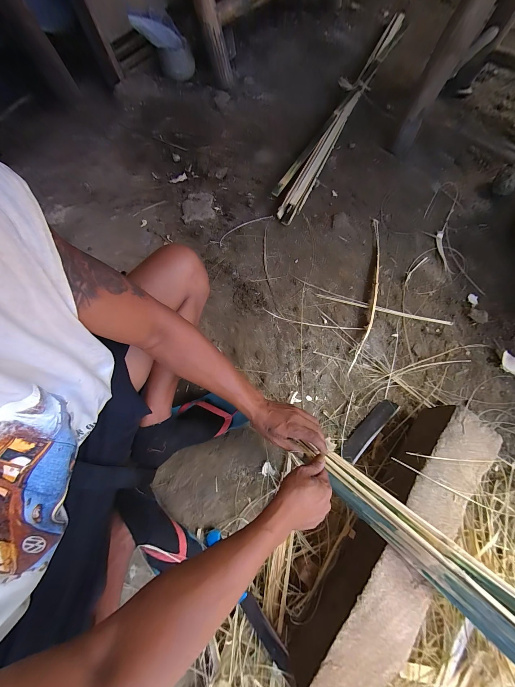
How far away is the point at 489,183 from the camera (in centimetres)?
96.1

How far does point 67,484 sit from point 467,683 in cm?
73.1

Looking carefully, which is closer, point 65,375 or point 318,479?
point 65,375

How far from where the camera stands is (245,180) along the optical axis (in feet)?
2.935

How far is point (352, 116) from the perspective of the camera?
1.025 m

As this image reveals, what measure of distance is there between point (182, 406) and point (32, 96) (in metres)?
1.697

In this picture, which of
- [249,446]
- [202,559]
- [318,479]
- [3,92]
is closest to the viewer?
[202,559]

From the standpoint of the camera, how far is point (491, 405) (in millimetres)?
652

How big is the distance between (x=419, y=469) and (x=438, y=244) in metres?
0.734

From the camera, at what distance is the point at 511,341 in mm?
724

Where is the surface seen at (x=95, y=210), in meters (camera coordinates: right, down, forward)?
(-0.613, -0.504, 0.920)

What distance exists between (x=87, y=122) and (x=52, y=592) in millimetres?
1668

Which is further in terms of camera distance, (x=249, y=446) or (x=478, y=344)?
(x=478, y=344)

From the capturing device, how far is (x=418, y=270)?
0.762 metres

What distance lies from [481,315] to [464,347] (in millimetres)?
113

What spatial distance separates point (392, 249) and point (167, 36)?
1348 millimetres

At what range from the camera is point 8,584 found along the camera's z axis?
20.0 cm

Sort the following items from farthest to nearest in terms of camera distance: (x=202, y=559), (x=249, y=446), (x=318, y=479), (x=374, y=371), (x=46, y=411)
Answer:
(x=374, y=371), (x=249, y=446), (x=318, y=479), (x=202, y=559), (x=46, y=411)

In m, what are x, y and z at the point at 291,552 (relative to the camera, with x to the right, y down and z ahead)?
(0.074, 0.452, 0.525)

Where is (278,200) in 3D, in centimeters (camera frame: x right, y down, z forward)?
(7.0, -47.9, 81.6)

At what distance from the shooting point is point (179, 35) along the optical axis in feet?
3.360

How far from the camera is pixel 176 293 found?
47.0 cm

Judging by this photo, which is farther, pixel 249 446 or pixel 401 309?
pixel 401 309
